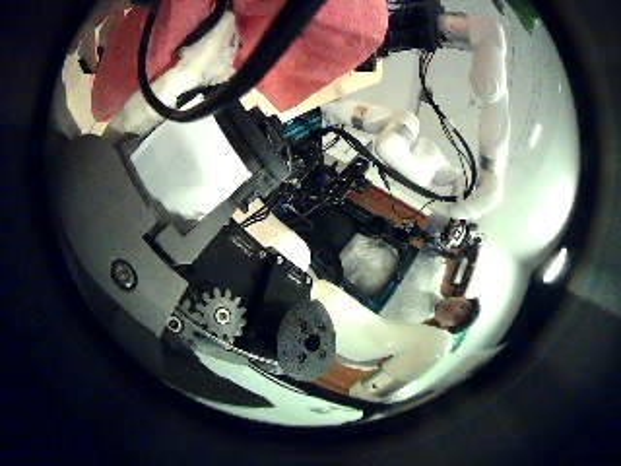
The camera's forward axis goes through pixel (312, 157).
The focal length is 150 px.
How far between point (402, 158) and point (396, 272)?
0.523 m

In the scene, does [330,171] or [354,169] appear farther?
[330,171]

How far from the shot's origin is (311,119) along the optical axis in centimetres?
51.8

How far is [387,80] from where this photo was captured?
3.321ft

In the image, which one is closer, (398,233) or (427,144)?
(427,144)

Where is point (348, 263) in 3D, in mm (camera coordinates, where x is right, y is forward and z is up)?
(161, 566, -481)

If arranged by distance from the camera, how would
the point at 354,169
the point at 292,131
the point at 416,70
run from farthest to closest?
the point at 416,70 → the point at 292,131 → the point at 354,169

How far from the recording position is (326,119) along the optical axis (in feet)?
1.829

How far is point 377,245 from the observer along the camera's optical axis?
579mm

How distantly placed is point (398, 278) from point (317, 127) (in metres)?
0.723

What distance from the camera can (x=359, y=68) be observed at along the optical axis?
35.3cm

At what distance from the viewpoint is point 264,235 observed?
17.6 centimetres

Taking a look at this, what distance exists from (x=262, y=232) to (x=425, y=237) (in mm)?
670

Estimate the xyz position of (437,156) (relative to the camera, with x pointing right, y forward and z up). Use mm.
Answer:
(330, 314, 3)

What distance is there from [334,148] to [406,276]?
1.141m

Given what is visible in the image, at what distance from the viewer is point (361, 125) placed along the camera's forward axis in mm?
454

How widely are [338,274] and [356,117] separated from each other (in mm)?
622

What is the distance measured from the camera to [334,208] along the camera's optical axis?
76.6 cm

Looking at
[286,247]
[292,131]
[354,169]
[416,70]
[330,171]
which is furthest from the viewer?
[416,70]

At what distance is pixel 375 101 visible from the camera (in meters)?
1.196

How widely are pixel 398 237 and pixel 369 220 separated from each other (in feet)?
0.546

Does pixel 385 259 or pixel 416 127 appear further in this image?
pixel 385 259

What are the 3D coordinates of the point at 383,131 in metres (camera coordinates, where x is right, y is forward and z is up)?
(0.193, 0.377, 0.072)
